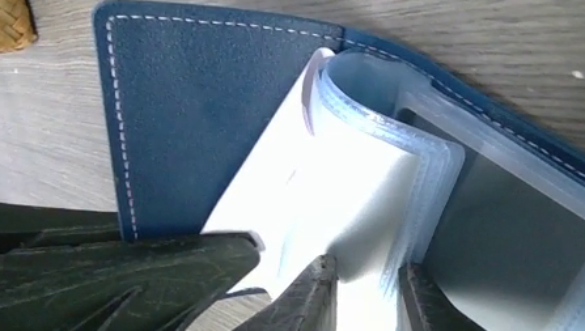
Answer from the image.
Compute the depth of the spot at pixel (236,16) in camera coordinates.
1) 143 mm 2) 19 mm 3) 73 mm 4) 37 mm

1

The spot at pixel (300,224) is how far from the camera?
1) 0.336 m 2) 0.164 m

2

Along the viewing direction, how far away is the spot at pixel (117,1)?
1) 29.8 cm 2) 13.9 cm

2

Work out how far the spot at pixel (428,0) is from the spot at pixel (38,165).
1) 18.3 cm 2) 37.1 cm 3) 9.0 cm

2

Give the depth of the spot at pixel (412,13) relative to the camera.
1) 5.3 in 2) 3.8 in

1

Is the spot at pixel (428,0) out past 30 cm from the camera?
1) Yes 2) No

2

